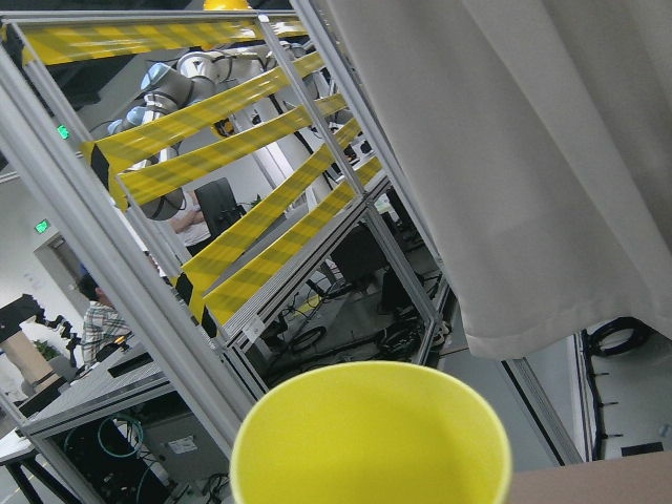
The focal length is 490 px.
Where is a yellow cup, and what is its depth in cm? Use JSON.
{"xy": [353, 433], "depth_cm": 17.7}
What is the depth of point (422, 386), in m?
0.169
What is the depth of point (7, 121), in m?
0.335
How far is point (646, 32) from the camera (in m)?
0.661
